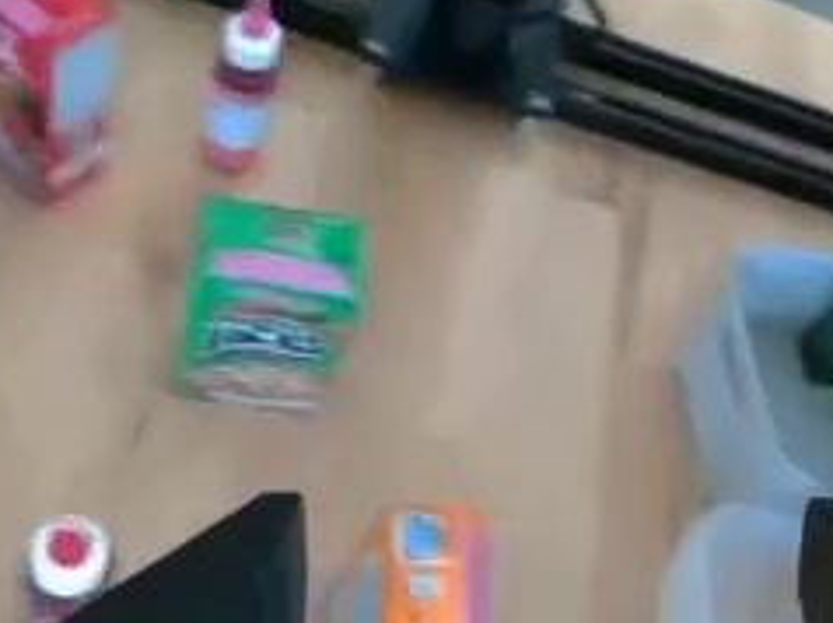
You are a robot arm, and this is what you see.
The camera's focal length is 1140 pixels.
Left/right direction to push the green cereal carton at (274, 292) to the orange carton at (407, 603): right.
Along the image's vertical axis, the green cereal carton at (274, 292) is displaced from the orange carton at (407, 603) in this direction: up.
